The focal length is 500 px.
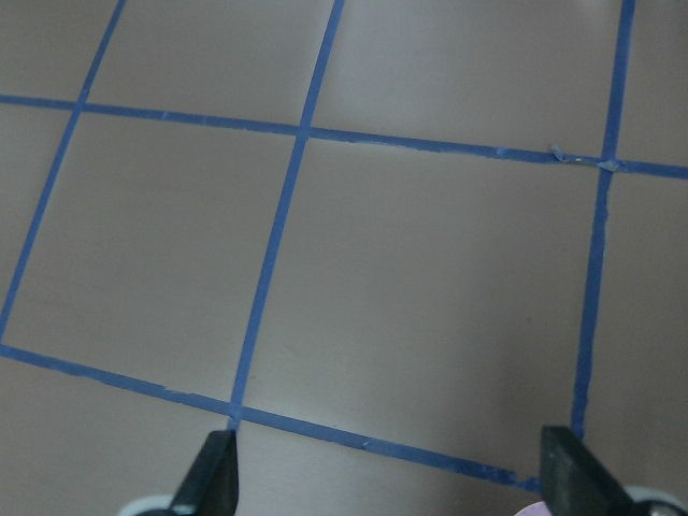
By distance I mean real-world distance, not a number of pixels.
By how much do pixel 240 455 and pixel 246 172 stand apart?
0.764 ft

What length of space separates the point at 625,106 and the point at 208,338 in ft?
1.228

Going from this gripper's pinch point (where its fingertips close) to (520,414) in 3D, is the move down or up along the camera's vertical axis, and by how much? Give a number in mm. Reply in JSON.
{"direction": "down", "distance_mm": 59}

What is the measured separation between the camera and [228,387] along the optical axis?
409 mm

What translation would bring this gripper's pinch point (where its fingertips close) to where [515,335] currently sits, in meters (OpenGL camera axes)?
(0.114, -0.001, -0.214)

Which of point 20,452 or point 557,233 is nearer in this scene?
point 557,233

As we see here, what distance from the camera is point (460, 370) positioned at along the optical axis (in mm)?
379

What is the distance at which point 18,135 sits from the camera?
1.512 feet

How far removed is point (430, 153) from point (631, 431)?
0.829 feet

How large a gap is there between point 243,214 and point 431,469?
0.826 ft

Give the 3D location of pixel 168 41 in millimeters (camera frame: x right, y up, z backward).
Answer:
(-160, 192, -441)

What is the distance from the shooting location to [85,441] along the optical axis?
42.8cm

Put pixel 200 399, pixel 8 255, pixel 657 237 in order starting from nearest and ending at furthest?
pixel 657 237
pixel 200 399
pixel 8 255

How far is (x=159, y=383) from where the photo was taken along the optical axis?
42.0 cm

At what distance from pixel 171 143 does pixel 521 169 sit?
0.965 feet

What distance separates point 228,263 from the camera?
1.368 feet

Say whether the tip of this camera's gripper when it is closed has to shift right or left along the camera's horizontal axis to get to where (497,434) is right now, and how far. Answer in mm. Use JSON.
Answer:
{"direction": "right", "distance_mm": 99}

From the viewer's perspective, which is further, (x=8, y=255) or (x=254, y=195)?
(x=8, y=255)

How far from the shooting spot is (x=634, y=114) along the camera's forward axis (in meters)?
0.371

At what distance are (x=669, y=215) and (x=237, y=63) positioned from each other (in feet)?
1.191

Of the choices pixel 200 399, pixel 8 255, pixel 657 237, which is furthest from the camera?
pixel 8 255

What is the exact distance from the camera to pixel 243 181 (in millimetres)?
420

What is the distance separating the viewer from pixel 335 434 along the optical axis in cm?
39.0

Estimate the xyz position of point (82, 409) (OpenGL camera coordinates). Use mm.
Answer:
(-231, -132, -430)

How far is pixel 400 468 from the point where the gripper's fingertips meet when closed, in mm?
246

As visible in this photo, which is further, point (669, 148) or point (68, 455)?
point (68, 455)

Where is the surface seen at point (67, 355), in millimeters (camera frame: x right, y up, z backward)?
(-248, -86, -436)
